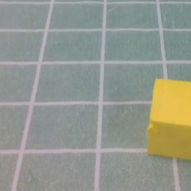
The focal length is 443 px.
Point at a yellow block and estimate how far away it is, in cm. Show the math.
Pixel: (179, 118)
Opposite edges: (174, 157), (185, 81)
Span in pixels = sqrt((185 - 174)**2 + (157 - 81)**2) = 77 px
Real span ~ 4.7 cm
Distance = focal length * real span / span in pixels = 443 * 4.7 / 77 = 27.0 cm
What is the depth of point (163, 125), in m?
0.259
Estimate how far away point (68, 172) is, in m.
0.271
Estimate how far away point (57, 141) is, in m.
0.288
